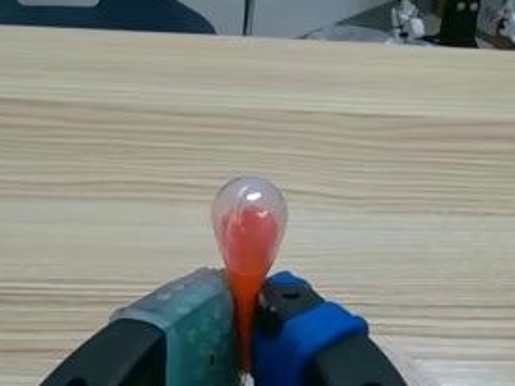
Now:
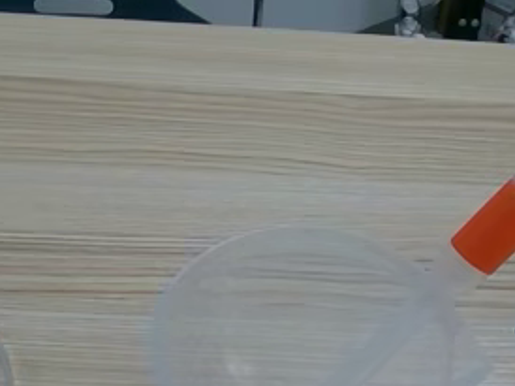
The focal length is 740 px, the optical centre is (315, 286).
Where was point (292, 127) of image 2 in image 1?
[282, 151]
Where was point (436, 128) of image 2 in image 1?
[438, 151]
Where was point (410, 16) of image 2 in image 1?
out of view
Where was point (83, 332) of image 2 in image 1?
out of view
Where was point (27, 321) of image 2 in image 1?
out of view
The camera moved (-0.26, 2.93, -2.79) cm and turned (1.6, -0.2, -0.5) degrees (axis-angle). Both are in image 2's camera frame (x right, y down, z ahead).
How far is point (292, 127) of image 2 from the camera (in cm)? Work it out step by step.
Same point in image 1: (282, 151)
Lens distortion: small
Corrected for the turn = (282, 151) rotated by (-1.6, 0.2, 0.5) degrees = (286, 172)
Disparity in y = 172 − 127 = 45 px
Pixels from centre = 172 − 286 = -114 px
Depth = (focal length × move down − pixels from centre × move ahead) / disparity = (740 × 2.93 − (-114) × (-2.79)) / 45 = (2168.2 − 318.06) / 45 = 1850.14 / 45 = 41.1 cm
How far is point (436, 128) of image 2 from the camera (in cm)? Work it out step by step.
Same point in image 1: (438, 151)
Lens distortion: small
Corrected for the turn = (438, 151) rotated by (-1.6, 0.2, 0.5) degrees = (441, 173)
Disparity in y = 173 − 128 = 45 px
Pixels from centre = 173 − 286 = -113 px
Depth = (focal length × move down − pixels from centre × move ahead) / disparity = (740 × 2.93 − (-113) × (-2.79)) / 45 = (2168.2 − 315.27) / 45 = 1852.93 / 45 = 41.2 cm
